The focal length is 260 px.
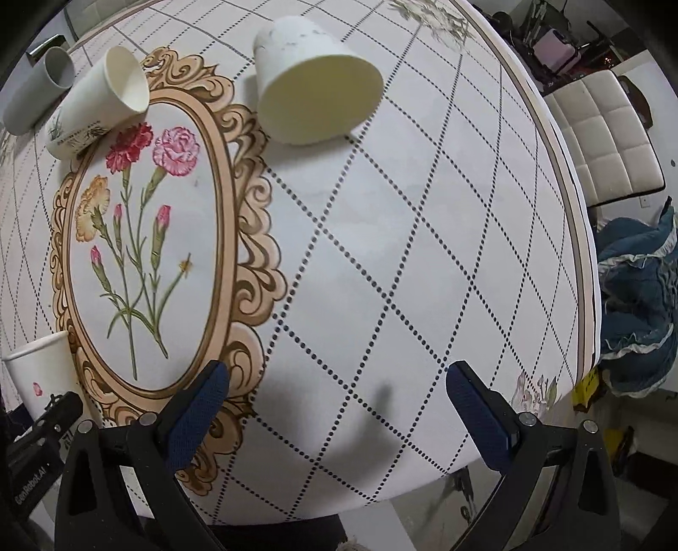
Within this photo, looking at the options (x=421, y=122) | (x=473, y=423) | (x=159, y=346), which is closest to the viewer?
(x=473, y=423)

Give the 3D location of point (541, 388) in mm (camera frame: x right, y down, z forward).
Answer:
(208, 102, 190)

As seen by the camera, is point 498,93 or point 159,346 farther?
point 498,93

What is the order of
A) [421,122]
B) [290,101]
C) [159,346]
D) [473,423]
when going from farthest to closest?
1. [421,122]
2. [159,346]
3. [290,101]
4. [473,423]

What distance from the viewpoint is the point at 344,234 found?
15.9cm

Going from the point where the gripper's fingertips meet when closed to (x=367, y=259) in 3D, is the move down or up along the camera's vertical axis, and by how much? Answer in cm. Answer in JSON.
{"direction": "up", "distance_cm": 5.4}

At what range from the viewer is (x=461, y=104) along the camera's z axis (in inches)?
6.98

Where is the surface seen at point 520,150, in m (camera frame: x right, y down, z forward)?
(0.186, -0.139, 0.188)

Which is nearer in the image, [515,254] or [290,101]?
[290,101]

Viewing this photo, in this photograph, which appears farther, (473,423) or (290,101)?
(290,101)

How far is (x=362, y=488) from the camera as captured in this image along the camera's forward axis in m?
0.160

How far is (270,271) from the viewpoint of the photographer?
5.97 inches

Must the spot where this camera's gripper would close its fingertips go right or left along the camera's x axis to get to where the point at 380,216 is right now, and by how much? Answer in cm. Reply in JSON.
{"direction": "right", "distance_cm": 2.7}

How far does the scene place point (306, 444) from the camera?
0.154 meters

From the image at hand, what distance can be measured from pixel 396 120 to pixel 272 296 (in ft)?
0.516

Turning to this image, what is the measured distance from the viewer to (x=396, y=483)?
6.46 inches

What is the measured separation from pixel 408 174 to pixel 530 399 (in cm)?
23.6

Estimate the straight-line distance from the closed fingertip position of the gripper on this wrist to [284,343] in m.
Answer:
0.041

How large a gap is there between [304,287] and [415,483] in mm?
187

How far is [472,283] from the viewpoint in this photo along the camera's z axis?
174mm

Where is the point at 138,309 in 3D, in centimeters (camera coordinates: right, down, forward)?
(-13.3, 1.4, 13.7)

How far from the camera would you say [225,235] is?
0.484 feet

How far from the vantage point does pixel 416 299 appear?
166 millimetres

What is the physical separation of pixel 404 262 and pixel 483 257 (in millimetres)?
69

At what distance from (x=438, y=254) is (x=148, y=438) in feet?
0.606

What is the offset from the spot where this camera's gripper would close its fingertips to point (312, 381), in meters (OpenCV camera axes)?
(-0.016, 0.022, 0.026)

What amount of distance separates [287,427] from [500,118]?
13.13 inches
